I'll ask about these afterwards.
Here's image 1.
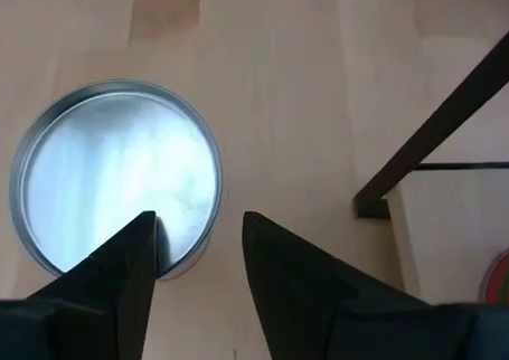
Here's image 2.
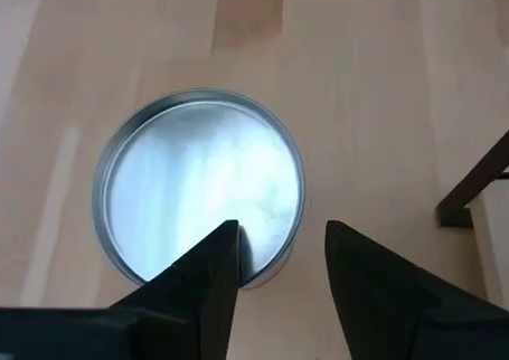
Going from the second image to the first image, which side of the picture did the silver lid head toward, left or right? left
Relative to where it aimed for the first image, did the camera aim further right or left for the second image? left
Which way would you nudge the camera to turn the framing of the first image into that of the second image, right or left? left
